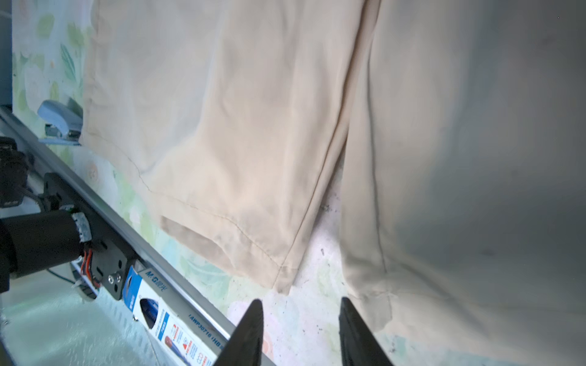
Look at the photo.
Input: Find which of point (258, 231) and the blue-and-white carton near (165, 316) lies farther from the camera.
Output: The blue-and-white carton near (165, 316).
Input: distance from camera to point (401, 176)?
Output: 12.1 centimeters.
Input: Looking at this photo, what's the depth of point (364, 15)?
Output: 11.7 centimeters.
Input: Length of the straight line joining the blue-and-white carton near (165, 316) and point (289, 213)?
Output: 17.2 centimeters.
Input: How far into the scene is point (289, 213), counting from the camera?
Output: 15.0 centimeters.
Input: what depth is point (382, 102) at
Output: 11.9 centimeters.
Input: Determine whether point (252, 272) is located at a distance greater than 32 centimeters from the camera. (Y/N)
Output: N.
